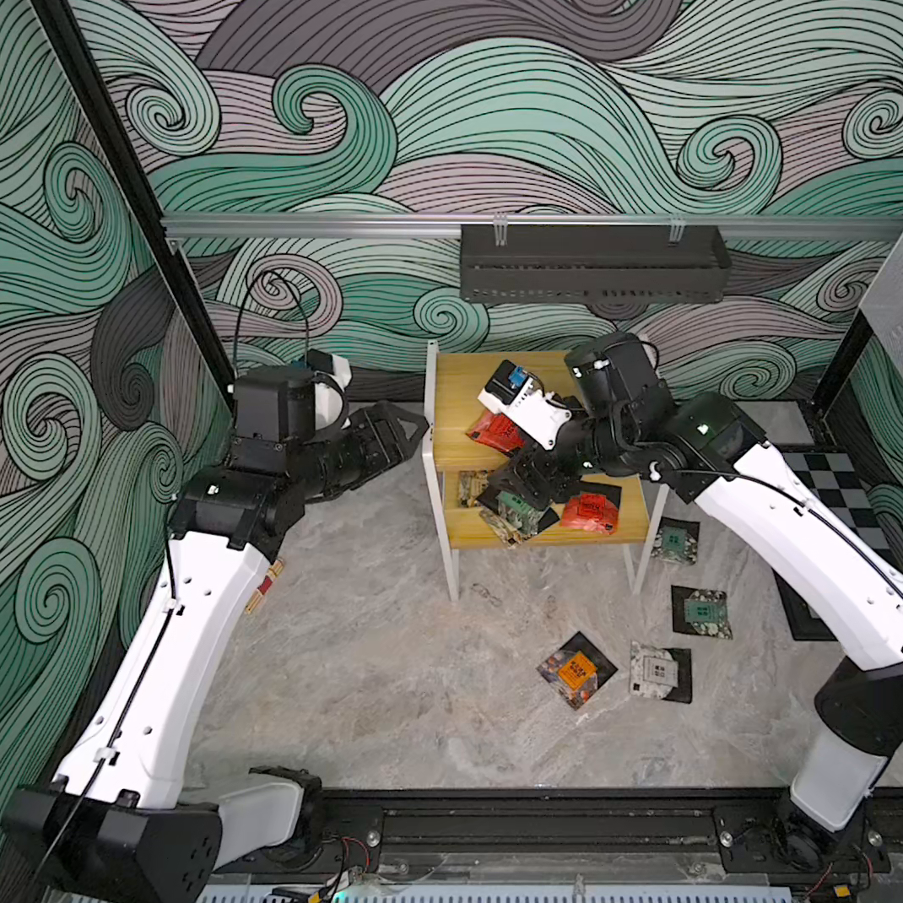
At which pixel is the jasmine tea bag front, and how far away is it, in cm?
(676, 540), 102.2 cm
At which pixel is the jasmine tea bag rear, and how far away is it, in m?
(694, 610), 0.947 m
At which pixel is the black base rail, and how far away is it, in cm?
(609, 835), 76.6 cm
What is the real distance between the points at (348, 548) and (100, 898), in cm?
63.3
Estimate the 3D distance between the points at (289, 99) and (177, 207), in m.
0.265
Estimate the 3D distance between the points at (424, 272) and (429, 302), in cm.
6.3
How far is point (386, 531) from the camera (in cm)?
105.1
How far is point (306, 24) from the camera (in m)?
0.786
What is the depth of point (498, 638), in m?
0.927
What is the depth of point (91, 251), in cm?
84.5
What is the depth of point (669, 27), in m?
0.787
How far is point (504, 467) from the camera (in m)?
0.622
